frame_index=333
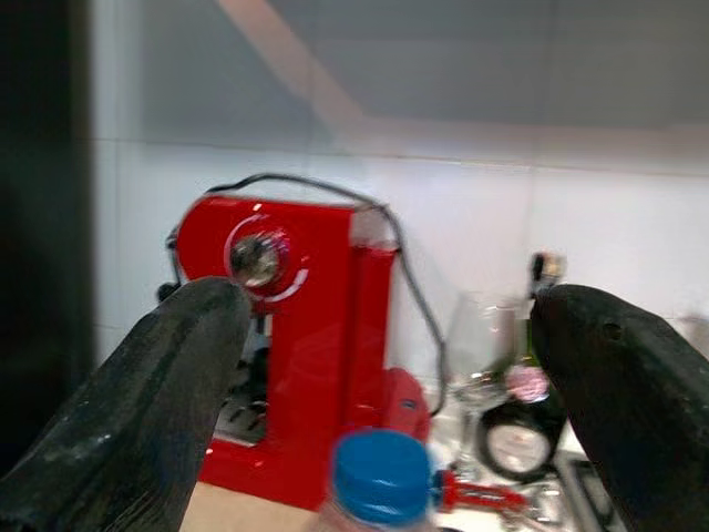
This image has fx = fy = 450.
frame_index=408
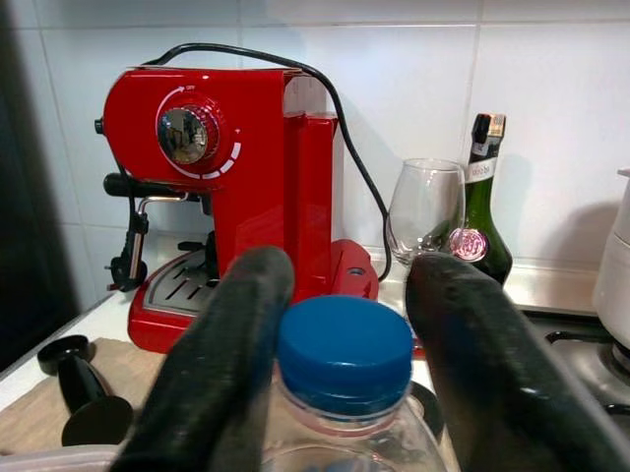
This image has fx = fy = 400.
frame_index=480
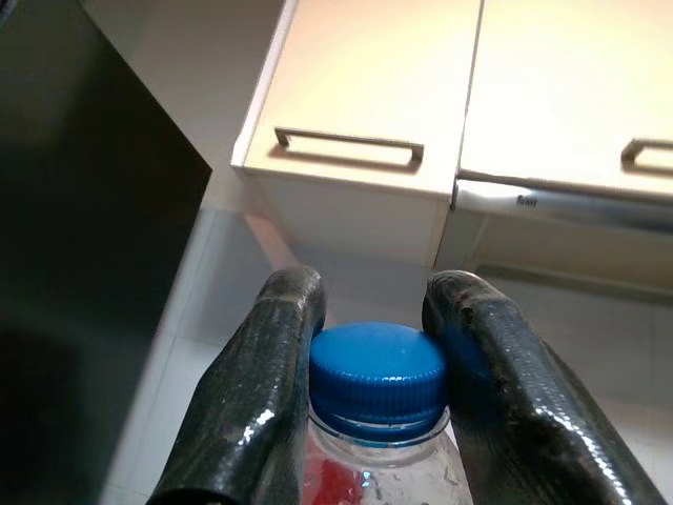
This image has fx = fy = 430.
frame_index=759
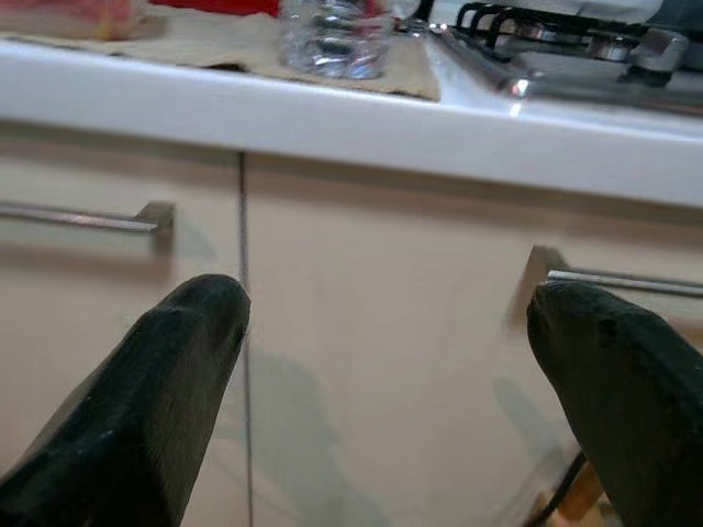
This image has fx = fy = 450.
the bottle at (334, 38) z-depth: 23.0cm
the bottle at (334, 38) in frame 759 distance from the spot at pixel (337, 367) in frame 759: 22.3cm
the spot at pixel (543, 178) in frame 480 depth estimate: 47.8cm
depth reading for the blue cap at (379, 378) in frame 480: 7.1cm
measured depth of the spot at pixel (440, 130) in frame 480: 52.0cm
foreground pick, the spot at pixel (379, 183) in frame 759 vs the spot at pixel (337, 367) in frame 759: the spot at pixel (379, 183) in frame 759
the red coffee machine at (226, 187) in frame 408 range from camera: 33.8cm
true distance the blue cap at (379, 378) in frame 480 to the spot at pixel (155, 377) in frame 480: 88.1cm
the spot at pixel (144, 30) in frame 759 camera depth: 29.3cm
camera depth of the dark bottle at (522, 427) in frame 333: 44.2cm
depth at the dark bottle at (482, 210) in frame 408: 42.5cm
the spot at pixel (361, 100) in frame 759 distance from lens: 21.7cm
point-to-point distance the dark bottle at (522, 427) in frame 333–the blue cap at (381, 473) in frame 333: 36.6cm
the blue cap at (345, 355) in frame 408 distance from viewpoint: 7.6cm
